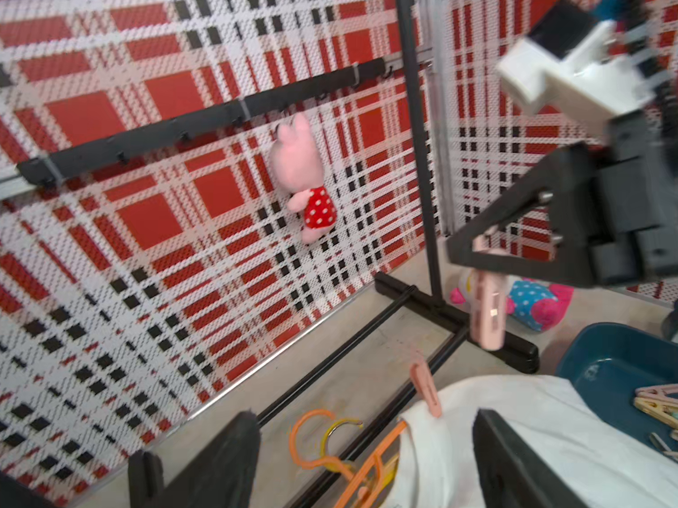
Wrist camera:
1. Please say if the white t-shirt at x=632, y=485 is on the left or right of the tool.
right
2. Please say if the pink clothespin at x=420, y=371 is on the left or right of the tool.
right
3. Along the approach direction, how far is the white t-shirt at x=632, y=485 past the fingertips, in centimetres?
7.3 cm
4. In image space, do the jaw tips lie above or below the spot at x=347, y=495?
above
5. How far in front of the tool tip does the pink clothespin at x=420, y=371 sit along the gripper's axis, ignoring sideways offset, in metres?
0.180 m
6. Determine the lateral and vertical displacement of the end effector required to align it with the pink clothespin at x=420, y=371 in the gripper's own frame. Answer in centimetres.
right: 6.2 cm and down: 16.9 cm
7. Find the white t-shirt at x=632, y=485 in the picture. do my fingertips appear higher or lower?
higher
